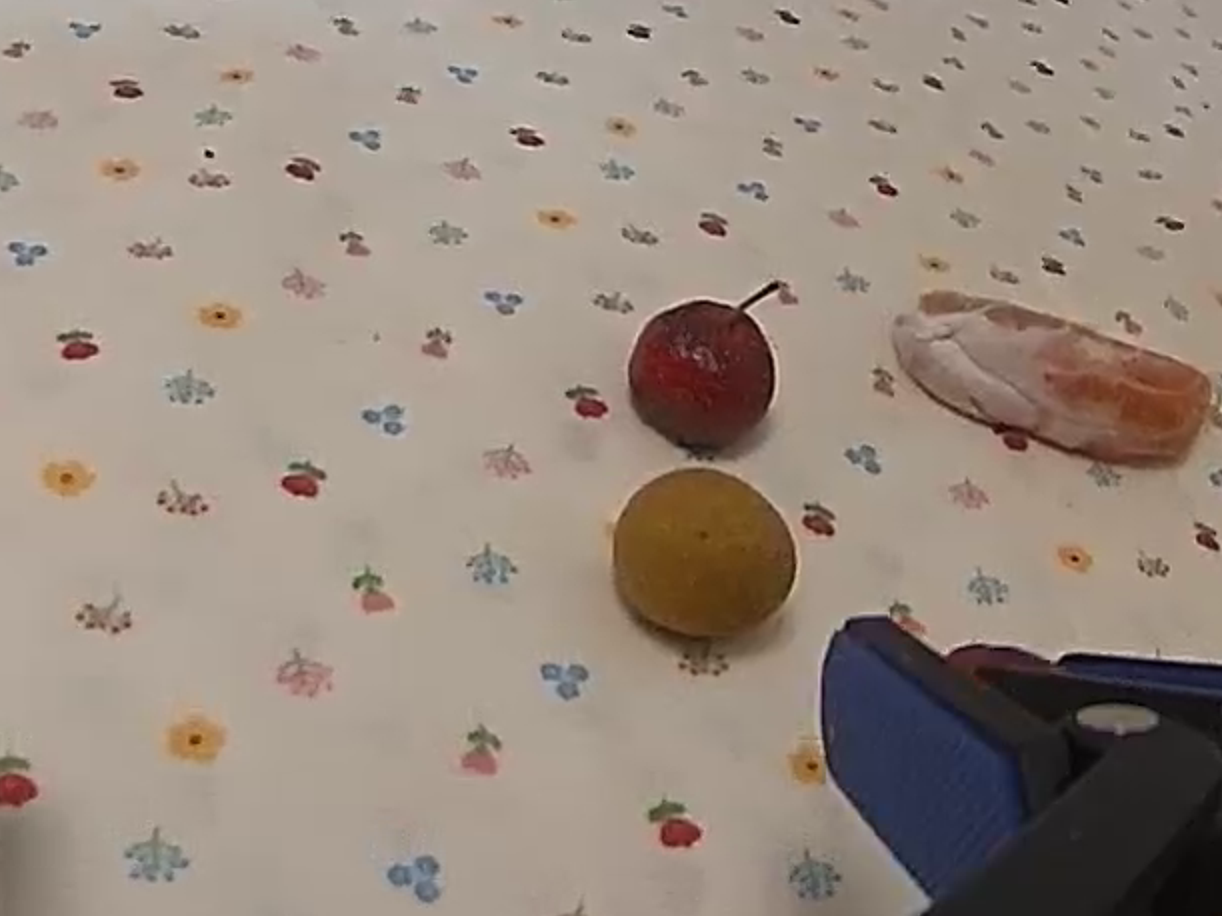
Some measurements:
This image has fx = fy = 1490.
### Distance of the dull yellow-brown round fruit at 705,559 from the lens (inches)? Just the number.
8.2

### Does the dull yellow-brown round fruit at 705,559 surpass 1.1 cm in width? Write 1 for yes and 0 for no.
1

